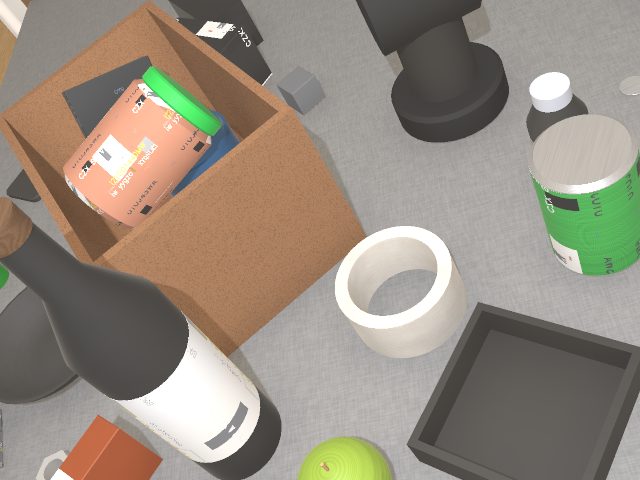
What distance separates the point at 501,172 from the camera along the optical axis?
0.695m

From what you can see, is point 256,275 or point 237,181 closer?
point 237,181

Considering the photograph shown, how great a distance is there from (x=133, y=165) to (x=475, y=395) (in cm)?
33.5

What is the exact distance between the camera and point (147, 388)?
0.498 meters

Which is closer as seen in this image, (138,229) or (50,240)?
(50,240)

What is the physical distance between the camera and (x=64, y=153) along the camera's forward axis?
32.41 inches

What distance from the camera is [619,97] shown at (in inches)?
27.27

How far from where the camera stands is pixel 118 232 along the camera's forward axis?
0.858 m

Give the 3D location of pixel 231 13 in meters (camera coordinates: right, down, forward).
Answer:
(-0.109, -0.278, 0.937)

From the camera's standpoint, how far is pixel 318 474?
0.517 meters

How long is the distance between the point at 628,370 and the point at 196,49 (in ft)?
1.513

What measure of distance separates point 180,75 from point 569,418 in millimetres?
552

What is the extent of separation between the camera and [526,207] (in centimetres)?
66.0

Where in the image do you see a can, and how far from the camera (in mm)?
(589,192), 514 mm

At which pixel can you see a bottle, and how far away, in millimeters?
[144, 353], 481 millimeters

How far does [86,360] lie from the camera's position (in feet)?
1.557

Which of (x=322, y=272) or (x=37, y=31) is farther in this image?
(x=37, y=31)

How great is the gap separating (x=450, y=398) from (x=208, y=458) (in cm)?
18.8

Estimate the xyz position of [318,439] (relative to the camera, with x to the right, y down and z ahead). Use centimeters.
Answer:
(-0.1, 15.8, 60.5)
